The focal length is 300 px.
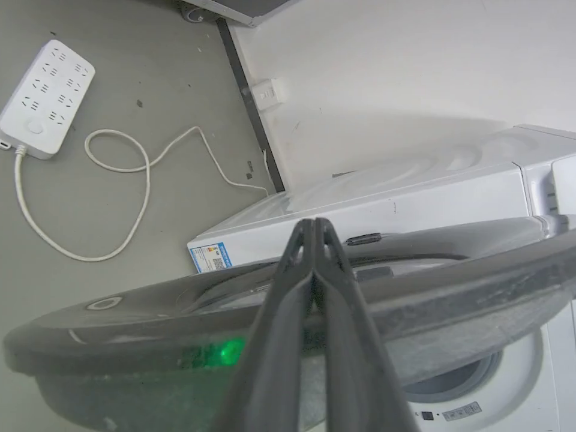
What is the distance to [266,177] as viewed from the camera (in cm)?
116.2

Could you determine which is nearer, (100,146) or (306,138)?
(100,146)

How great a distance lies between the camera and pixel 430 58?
0.873 metres

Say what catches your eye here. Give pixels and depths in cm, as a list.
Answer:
- power strip (45, 99): 55.7 cm

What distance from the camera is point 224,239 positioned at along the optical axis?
0.720 m

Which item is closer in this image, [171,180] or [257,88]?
[171,180]

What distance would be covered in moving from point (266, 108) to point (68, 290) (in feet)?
2.950

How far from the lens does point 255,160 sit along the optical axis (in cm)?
112.3

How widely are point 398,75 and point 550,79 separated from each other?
44.3 centimetres

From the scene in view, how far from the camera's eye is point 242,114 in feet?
3.668

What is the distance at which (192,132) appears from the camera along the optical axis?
2.916ft

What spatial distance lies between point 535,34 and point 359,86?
53.8 centimetres

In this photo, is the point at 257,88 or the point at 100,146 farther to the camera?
the point at 257,88

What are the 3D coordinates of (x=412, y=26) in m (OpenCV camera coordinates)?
(0.396, -0.608, 0.875)

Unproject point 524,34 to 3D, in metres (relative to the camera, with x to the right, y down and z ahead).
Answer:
(0.694, -0.538, 0.759)

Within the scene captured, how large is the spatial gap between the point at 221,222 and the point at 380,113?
646mm

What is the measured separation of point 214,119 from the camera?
3.212ft

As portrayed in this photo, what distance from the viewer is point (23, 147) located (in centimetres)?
53.1
